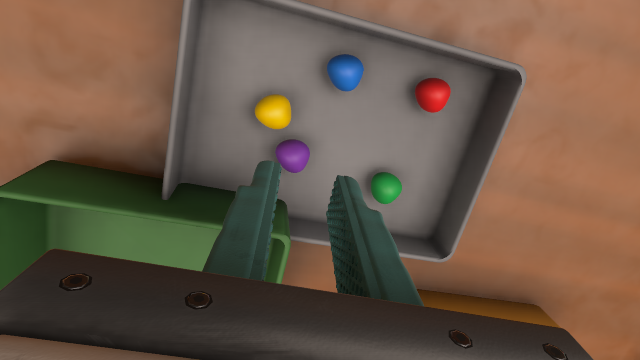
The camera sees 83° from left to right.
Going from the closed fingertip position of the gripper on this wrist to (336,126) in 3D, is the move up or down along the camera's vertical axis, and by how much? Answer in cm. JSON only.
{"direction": "up", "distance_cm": 4.2}

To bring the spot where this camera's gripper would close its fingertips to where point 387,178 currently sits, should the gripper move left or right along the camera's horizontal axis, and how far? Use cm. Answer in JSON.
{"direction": "right", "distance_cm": 5.4}

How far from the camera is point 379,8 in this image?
227mm

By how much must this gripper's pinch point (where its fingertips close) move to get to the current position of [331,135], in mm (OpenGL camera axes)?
(16, 36, -63)

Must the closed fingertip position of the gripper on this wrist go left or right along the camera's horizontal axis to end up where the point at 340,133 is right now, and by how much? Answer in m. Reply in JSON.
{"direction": "right", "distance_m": 0.022}

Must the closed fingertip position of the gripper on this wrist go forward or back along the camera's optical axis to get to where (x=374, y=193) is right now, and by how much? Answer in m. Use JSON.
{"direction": "forward", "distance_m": 0.068}

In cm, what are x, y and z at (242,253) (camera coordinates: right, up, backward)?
(-2.1, -2.0, -9.9)

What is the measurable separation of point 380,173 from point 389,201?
0.020 meters

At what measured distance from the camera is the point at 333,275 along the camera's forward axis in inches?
11.61

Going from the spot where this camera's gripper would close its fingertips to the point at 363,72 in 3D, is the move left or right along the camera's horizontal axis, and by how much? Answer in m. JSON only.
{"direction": "right", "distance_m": 0.036}

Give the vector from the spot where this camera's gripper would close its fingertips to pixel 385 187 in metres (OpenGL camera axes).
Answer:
(0.052, 0.000, -0.060)

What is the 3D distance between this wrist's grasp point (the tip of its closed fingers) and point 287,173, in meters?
0.071

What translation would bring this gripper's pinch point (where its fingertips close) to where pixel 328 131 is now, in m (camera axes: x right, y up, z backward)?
(0.014, 0.038, -0.062)

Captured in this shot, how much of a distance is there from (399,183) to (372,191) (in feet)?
0.063

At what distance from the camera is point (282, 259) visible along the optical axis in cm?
22.0

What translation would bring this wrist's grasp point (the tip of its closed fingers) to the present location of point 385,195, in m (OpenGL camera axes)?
(0.052, -0.005, -0.062)

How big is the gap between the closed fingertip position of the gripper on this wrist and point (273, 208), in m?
0.055

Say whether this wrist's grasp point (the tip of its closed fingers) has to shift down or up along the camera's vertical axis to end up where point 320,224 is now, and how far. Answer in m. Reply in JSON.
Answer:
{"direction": "down", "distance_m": 0.027}

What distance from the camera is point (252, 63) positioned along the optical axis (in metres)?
0.226

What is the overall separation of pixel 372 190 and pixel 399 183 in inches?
0.75
